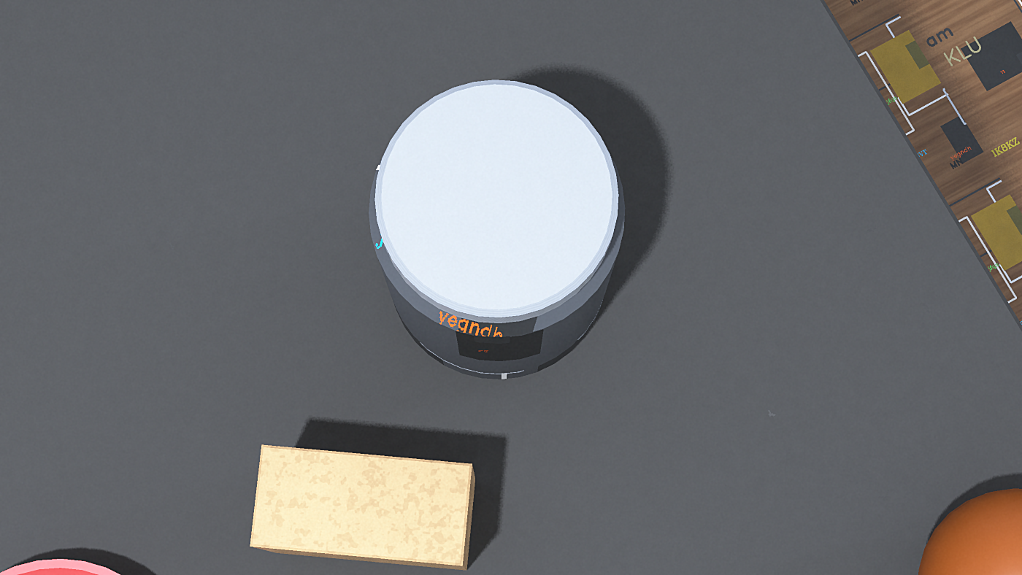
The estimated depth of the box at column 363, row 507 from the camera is 57.3cm.
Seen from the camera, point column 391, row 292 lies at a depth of 58.5cm.
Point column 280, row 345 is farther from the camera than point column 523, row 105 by 11.6cm.
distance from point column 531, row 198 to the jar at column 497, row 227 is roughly 1.3cm
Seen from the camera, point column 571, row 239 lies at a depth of 53.0cm.
